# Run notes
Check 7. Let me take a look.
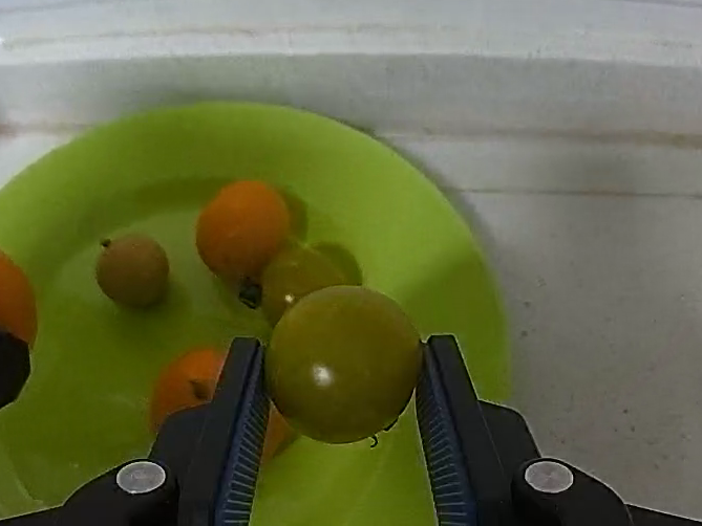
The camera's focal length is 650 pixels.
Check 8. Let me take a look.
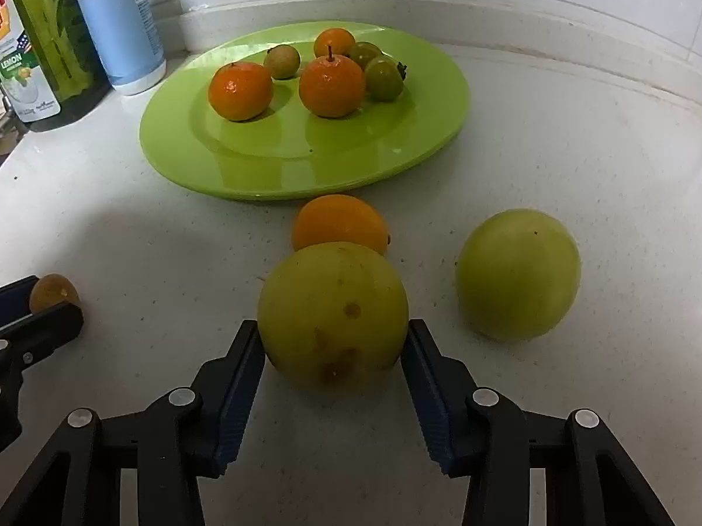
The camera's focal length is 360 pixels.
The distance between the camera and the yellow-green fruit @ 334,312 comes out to 9.4 cm.
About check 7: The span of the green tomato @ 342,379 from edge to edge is 2.8 cm.
